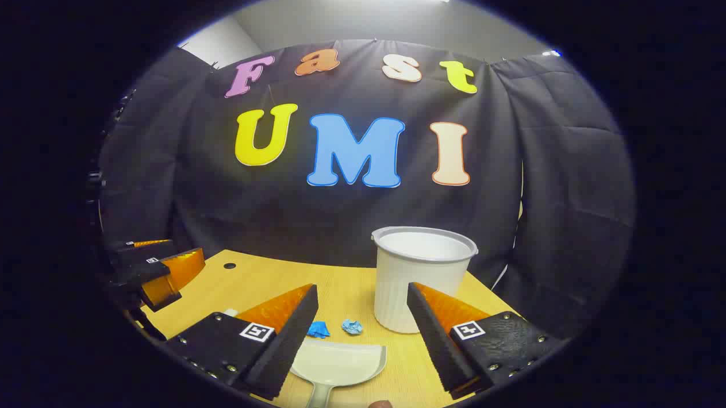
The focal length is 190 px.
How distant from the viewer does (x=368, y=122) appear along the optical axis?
61.9 cm

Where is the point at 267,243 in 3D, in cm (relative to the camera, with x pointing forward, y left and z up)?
(65.3, 38.6, -17.7)

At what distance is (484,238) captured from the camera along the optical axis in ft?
2.208

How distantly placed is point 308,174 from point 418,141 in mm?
427

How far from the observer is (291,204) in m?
0.643

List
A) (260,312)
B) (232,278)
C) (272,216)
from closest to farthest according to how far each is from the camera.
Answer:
(260,312) < (232,278) < (272,216)

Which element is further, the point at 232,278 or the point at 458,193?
the point at 458,193

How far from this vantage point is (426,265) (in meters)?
0.269

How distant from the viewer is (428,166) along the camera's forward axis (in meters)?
0.644

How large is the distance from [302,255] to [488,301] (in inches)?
27.49

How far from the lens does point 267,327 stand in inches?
2.47

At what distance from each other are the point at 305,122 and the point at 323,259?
0.602m

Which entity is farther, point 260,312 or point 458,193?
point 458,193

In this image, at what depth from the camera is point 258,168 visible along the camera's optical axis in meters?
0.621

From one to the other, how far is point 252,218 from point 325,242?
31.8cm

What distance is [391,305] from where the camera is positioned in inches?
12.66

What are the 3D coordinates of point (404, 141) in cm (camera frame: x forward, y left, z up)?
(63.0, -15.2, 26.0)
